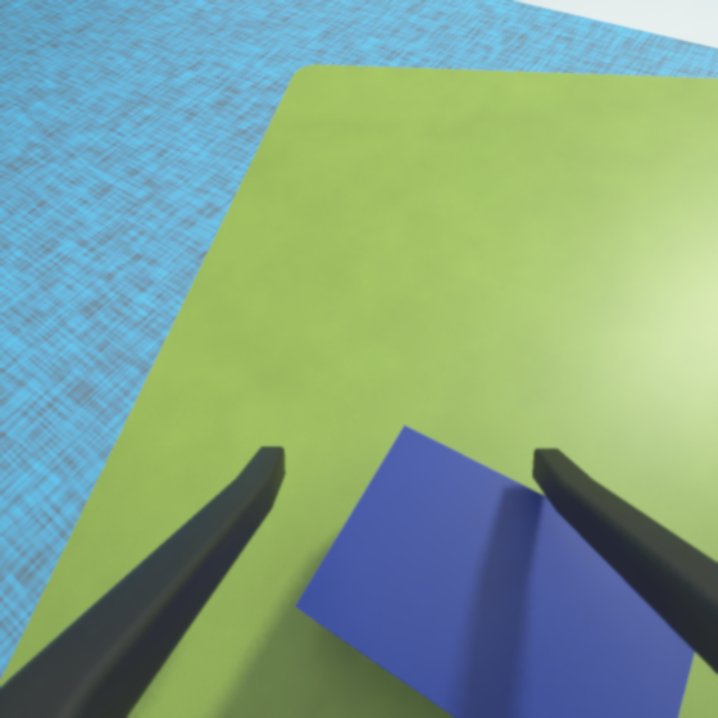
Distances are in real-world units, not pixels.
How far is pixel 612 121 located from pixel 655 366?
162 mm

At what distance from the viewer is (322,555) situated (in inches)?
7.29

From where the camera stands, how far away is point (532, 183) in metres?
0.276

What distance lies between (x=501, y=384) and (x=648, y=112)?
202 millimetres

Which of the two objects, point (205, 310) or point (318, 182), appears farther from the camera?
point (318, 182)

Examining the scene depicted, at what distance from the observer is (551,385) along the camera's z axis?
0.699 feet

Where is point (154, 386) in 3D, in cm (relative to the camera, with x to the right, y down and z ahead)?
(-8.9, 1.2, 22.9)

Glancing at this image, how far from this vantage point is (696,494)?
0.609ft

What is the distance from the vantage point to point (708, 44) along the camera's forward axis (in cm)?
178.3

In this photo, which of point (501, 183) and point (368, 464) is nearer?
point (368, 464)

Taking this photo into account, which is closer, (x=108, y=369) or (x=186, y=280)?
(x=108, y=369)

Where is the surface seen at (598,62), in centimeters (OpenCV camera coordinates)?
(15.0, -18.6, 33.0)

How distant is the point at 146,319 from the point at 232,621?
0.465 feet

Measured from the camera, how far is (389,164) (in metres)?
0.294

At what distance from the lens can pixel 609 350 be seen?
0.719 ft

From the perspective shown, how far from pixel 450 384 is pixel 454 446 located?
0.028 m

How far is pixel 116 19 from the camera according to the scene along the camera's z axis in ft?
1.362

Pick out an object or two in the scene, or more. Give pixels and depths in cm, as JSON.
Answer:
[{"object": "block", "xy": [490, 598], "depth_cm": 13.4}]
